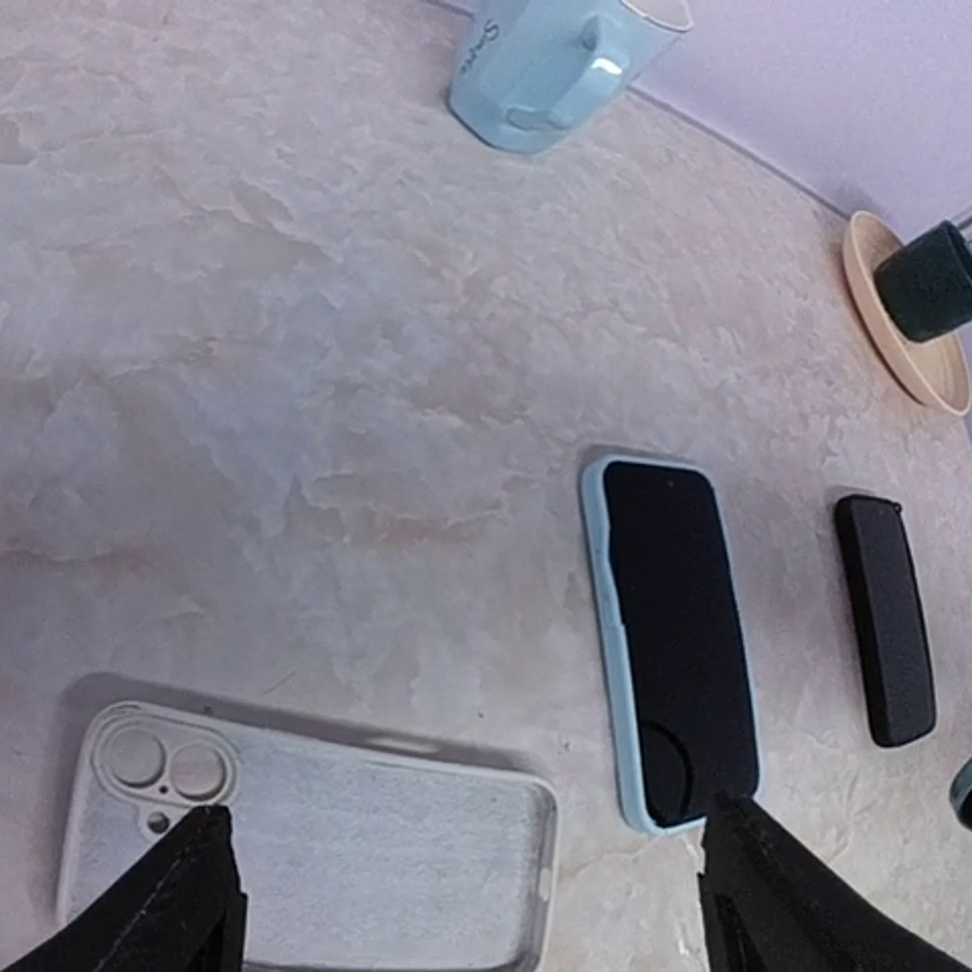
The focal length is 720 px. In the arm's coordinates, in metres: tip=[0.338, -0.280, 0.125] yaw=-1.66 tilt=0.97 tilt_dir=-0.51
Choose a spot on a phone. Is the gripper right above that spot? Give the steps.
Phone: pixel (683, 707)
Spot straight below the gripper: (264, 804)
Gap right in the picture ≈ 0.156 m
Gap up in the picture ≈ 0.031 m
Picture right, in the arm's axes = (cos(yaw), sin(yaw)) = (cos(-1.66), sin(-1.66)) = (-0.089, -0.996)
Picture up, in the arm's axes = (-sin(yaw), cos(yaw)) = (0.996, -0.089)
Move = gap right · picture right + gap up · picture up = 0.156 · (-0.089, -0.996) + 0.031 · (0.996, -0.089) = (0.017, -0.158) m
New position = tip + move = (0.338, -0.280) + (0.017, -0.158) = (0.355, -0.438) m
Distance to move = √(0.017² + (-0.158)²) = 0.159 m
Lined up (within 0.02 m)? 0.159 ≥ 0.02, so no
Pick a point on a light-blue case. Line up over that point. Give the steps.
Light-blue case: pixel (592, 476)
Spot straight below the gripper: (264, 804)
Gap right in the picture ≈ 0.120 m
Gap up in the picture ≈ 0.122 m
Picture right, in the arm's axes = (cos(yaw), sin(yaw)) = (cos(-1.66), sin(-1.66)) = (-0.089, -0.996)
Picture up, in the arm's axes = (-sin(yaw), cos(yaw)) = (0.996, -0.089)
Move = gap right · picture right + gap up · picture up = 0.120 · (-0.089, -0.996) + 0.122 · (0.996, -0.089) = (0.111, -0.130) m
New position = tip + move = (0.338, -0.280) + (0.111, -0.130) = (0.449, -0.410) m
Distance to move = √(0.111² + (-0.130)²) = 0.171 m
Lined up to begin with (within 0.02 m)? 0.171 ≥ 0.02, so no
